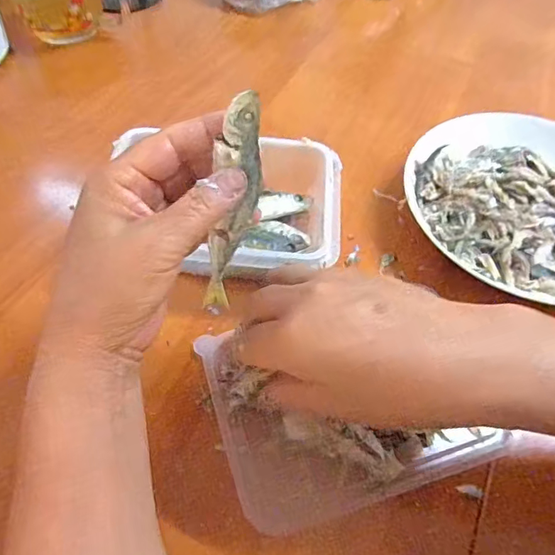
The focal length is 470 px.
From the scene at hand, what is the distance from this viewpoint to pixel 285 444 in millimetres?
295

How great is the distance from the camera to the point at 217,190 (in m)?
0.228

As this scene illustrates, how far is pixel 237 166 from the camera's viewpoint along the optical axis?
0.235m

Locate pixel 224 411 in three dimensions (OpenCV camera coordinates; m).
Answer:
(-0.035, 0.087, 0.308)

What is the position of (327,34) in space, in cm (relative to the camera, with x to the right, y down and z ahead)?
(6.5, -32.2, 61.4)

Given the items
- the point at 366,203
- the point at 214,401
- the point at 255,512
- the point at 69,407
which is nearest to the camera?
the point at 69,407

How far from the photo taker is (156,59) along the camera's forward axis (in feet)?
1.847

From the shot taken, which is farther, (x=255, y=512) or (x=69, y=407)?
(x=255, y=512)

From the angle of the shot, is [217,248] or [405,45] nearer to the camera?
[217,248]

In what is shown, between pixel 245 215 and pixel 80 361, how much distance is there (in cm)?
10.9

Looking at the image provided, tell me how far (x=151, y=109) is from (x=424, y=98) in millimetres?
298

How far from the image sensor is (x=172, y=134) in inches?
9.15

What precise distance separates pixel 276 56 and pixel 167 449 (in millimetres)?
475

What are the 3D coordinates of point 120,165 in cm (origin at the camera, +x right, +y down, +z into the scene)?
(-7.7, -5.5, 22.3)

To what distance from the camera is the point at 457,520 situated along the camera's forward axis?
0.948 ft

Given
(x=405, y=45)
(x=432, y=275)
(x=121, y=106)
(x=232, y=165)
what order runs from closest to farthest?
(x=232, y=165)
(x=432, y=275)
(x=121, y=106)
(x=405, y=45)

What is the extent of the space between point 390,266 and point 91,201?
0.801 ft

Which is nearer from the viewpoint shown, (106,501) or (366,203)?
(106,501)

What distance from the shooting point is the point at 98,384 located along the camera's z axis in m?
0.219

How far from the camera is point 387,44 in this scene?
1.952ft

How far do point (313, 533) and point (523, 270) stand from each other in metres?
0.242

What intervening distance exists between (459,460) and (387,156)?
28.4 centimetres

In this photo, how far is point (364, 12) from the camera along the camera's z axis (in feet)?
2.077
